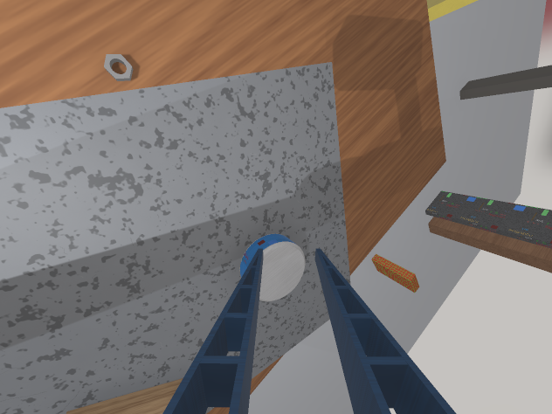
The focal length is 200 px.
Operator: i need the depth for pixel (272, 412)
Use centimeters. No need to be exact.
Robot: 202
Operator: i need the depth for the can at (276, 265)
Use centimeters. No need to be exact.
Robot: 25
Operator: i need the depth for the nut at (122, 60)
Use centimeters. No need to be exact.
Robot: 16
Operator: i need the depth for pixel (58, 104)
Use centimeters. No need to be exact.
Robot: 15
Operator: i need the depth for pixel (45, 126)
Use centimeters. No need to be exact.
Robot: 15
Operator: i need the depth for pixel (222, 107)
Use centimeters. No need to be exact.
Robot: 21
